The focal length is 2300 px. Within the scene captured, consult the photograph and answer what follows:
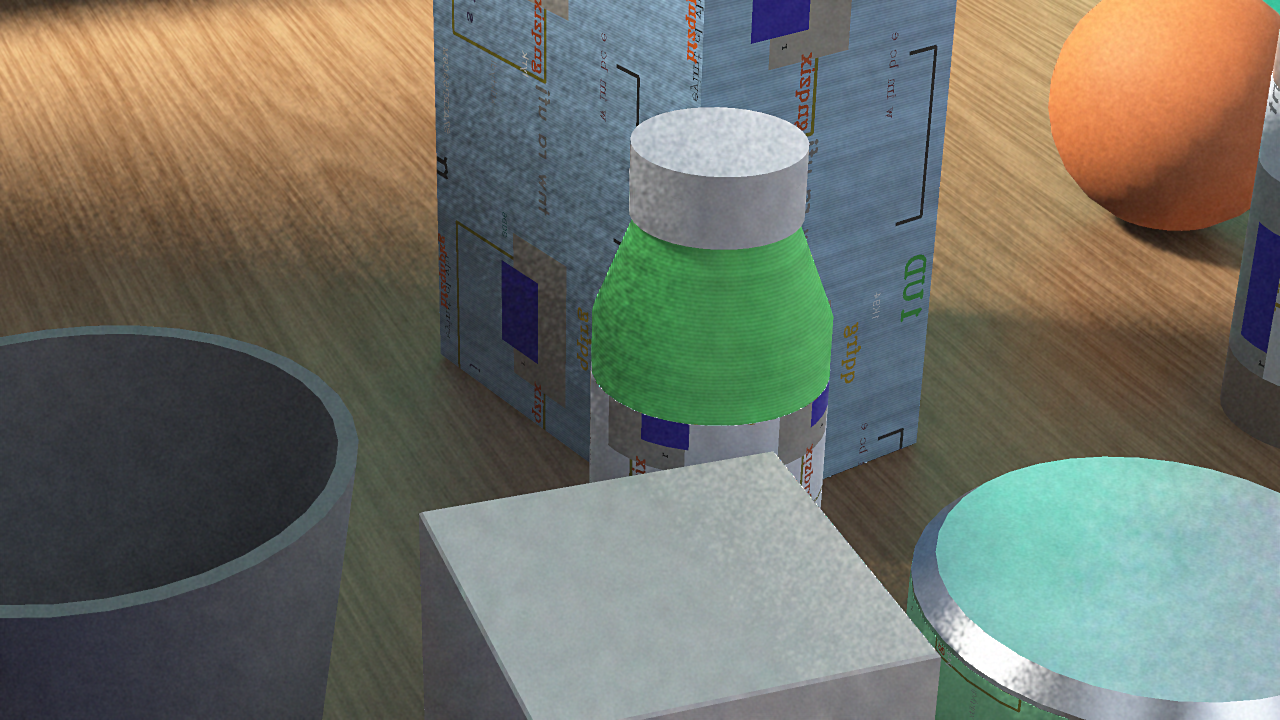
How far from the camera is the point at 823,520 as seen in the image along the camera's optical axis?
1.194 feet

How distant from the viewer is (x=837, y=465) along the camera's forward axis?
49.3 centimetres

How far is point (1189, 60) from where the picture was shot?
1.861 ft

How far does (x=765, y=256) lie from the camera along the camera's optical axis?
1.251 ft

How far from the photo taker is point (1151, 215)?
0.59 m

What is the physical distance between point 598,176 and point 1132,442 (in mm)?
139

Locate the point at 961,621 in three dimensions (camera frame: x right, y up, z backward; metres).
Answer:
(0.054, -0.044, -0.388)

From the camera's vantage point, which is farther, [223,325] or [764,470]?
[223,325]

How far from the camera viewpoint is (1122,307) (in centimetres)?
56.9

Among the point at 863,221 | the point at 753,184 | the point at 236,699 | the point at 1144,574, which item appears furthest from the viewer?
the point at 863,221

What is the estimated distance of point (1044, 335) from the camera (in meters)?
0.55

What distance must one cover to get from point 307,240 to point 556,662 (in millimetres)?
283

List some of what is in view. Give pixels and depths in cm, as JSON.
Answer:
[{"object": "ball", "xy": [1165, 107], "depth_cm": 56.8}]

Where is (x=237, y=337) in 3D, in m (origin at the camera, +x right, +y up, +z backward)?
(-0.095, 0.005, -0.545)

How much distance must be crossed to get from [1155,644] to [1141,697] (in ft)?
0.05

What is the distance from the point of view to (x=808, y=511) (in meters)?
0.37

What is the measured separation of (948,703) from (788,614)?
62 millimetres
